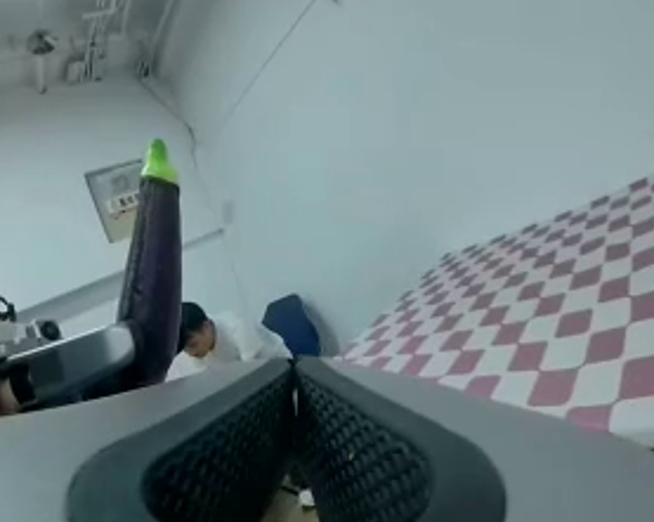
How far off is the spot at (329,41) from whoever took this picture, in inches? 60
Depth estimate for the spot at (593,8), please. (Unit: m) 0.82
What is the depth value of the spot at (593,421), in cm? 41
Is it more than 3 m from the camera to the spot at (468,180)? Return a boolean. False
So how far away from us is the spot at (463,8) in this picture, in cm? 108
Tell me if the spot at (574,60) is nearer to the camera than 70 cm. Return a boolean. False
